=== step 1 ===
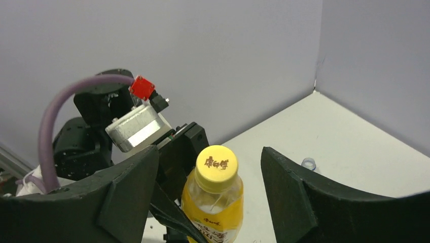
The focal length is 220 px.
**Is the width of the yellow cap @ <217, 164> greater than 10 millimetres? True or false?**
True.

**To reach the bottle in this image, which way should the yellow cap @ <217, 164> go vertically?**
Down.

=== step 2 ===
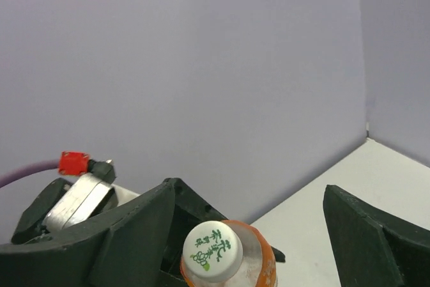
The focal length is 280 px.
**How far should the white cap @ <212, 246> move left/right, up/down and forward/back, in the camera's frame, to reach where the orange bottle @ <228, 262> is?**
8 millimetres to the right, 7 millimetres down, 4 millimetres back.

